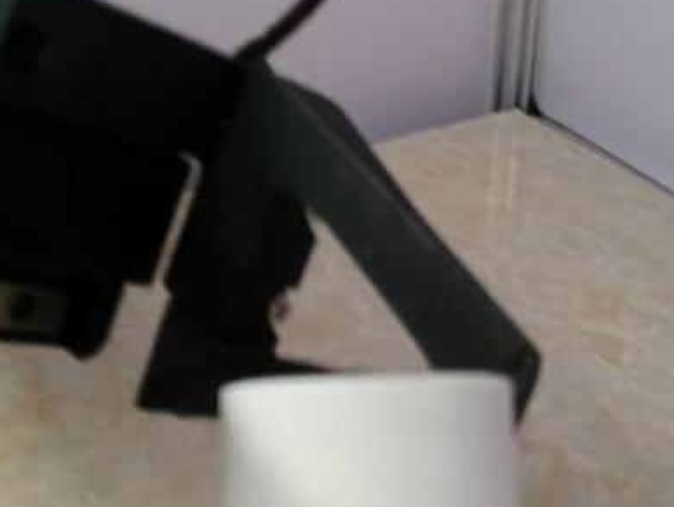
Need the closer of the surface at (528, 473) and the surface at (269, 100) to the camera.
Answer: The surface at (269, 100).
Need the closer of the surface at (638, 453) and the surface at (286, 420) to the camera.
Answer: The surface at (286, 420).
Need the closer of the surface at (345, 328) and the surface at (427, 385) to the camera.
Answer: The surface at (427, 385).
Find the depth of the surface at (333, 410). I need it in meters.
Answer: 0.072 metres, roughly.
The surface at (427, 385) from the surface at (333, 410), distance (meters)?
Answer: I get 0.008 metres.
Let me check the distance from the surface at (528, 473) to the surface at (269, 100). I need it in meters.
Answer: Somewhere around 0.367 metres.
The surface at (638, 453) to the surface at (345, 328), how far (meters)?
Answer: That's roughly 0.204 metres.
